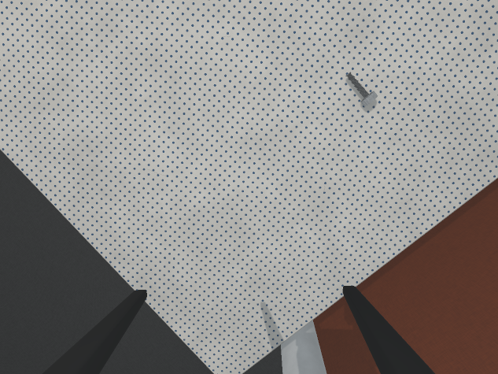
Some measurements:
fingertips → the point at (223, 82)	29.2 cm
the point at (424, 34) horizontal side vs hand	right
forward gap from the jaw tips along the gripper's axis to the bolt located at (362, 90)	23.6 cm
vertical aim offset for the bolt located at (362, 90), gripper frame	up by 13.0 cm
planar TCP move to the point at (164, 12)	left by 10.9 cm, then up by 22.5 cm
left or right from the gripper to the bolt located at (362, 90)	right
